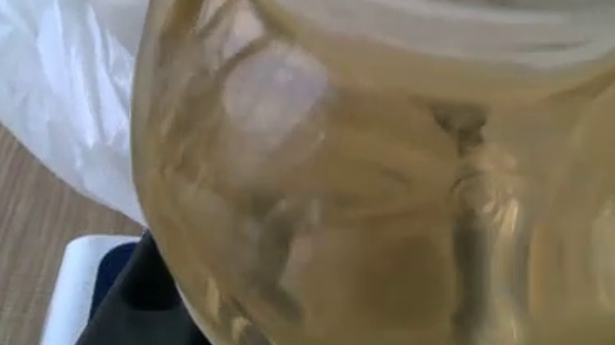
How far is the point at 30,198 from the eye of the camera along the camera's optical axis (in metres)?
0.236

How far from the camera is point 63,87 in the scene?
0.210 metres

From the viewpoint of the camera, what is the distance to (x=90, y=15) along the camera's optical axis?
0.218 m

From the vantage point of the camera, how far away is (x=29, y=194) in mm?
237

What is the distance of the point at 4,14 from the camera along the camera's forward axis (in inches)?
8.94

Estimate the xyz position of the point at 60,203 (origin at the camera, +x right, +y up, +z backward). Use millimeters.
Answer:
(-108, -13, -240)

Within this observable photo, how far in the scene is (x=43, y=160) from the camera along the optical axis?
0.801 feet

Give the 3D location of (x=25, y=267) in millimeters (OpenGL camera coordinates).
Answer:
(-110, -37, -215)

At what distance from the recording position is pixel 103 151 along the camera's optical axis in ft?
0.679

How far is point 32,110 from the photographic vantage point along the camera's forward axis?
9.03 inches

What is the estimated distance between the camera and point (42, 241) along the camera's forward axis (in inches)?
8.85

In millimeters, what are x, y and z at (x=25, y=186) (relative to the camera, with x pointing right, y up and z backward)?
(-122, -6, -238)
